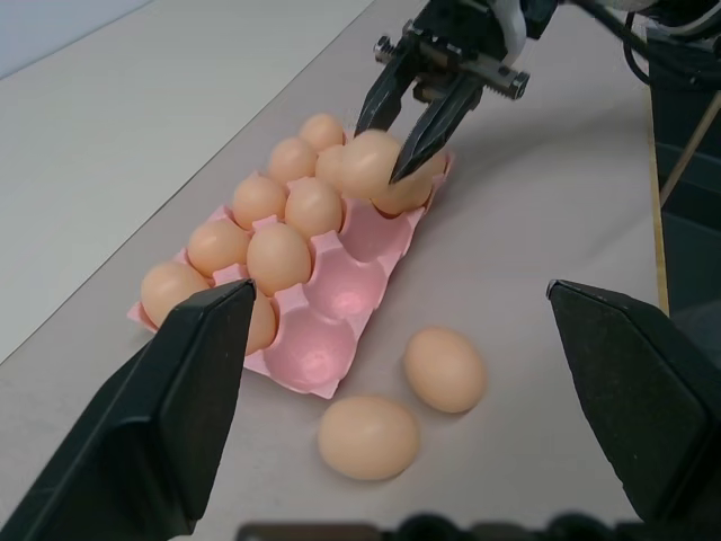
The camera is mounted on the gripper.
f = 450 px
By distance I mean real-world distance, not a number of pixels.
Please determine how far apart the spot at pixel 455,371 and the spot at pixel 178,308 are. No need to be exact.

16 cm

How much greater is the camera distance to the spot at pixel 532,274 than to the spot at pixel 437,331? No need to be exact.

6 cm

Could you work out the distance between the spot at pixel 437,331 and the spot at pixel 554,223? No need to be exact.

15 cm

how far away is the spot at pixel 178,308 from the camera in this shot
No need to be exact.

8 cm

In this image, is the spot at pixel 554,223 over 70 cm away from the camera? (Y/N)

N

how far apart the spot at pixel 532,274 and the spot at pixel 151,127
No need to be exact.

39 cm

Along the viewing direction, how far away is the spot at pixel 60,451? No need to be exact.

6 cm

Which is nearer to the camera, would you say: the spot at pixel 455,371 or the spot at pixel 151,127?

The spot at pixel 455,371

